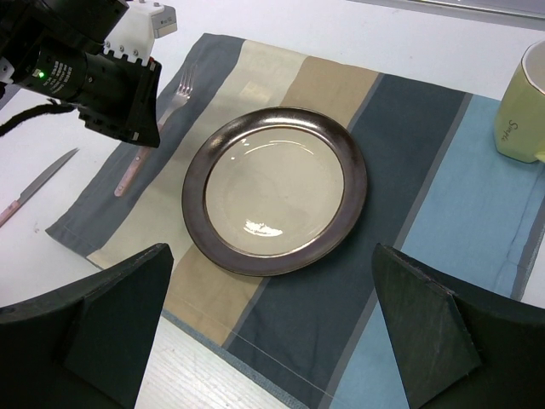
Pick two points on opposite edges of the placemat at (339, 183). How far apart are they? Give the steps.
Actual size ≈ 41.2 cm
Edge pixels: (219, 354), (413, 81)
Size in the image = √((413 − 219)² + (354 − 81)²) = 335 px
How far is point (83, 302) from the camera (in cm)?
8.2
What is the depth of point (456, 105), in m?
0.41
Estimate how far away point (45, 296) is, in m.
0.09
